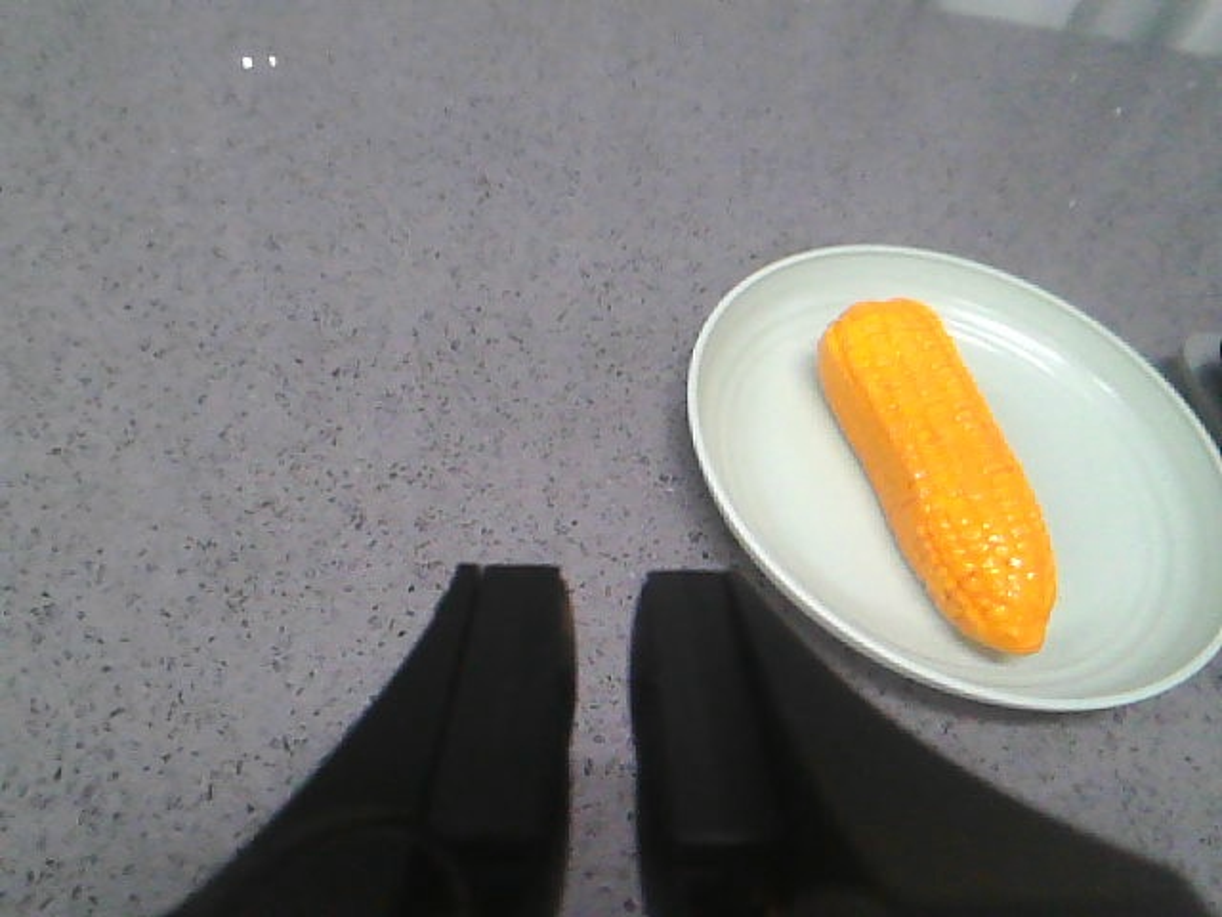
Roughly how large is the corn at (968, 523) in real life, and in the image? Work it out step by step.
True size ≈ 13.1 cm
Edge pixels: (861, 304), (1031, 652)
Apparent size = √((1031 − 861)² + (652 − 304)²) = 387 px
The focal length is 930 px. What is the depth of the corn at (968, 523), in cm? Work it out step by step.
Depth = focal length × true size / apparent size = 930 × 13.1 / 387 = 31.5 cm
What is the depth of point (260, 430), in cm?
31.7
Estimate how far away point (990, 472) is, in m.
0.30
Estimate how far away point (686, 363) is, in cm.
36.8
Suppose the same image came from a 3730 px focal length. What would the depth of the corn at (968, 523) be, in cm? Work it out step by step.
Depth = focal length × true size / apparent size = 3730 × 13.1 / 387 = 126.3 cm
